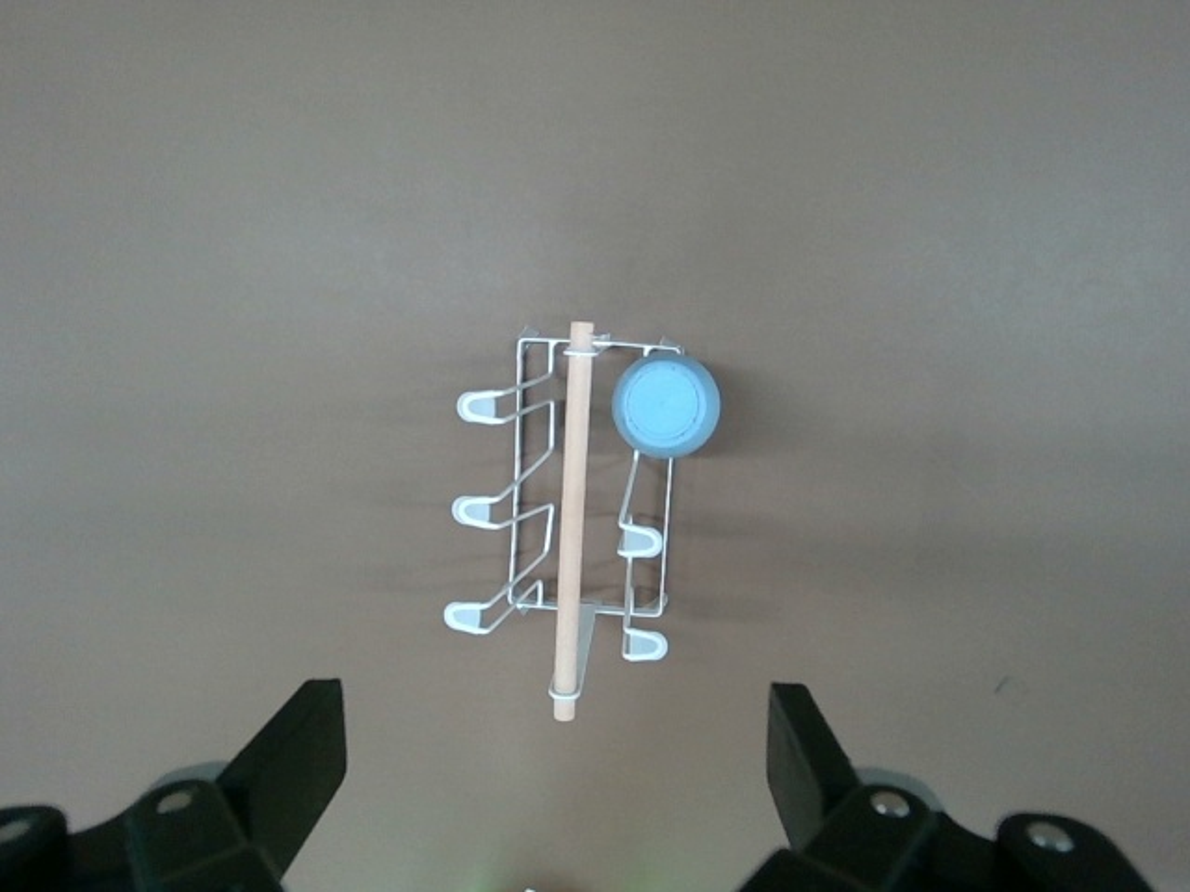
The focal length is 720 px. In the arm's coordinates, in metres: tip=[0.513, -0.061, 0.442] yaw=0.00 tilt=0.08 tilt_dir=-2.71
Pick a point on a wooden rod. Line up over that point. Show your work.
Wooden rod: at (581, 329)
Spot straight below the gripper: (629, 463)
Error right in the image ~ -0.020 m
Error up in the image ~ 0.102 m
Image right, in the arm's axes = (cos(yaw), sin(yaw)) = (cos(0.00), sin(0.00)) = (1.000, 0.000)
Image up, in the arm's axes = (-sin(yaw), cos(yaw)) = (0.000, 1.000)
Move = error right * image right + error up * image up = -0.020 * (1.000, 0.000) + 0.102 * (0.000, 1.000) = (-0.020, 0.102) m
Target = tip + move = (0.513, -0.061) + (-0.020, 0.102) = (0.493, 0.041) m
Distance to move = sqrt((-0.020)**2 + 0.102**2) = 0.104 m
Lined up before moving (within 0.02 m)? 0.104 >= 0.02, so no
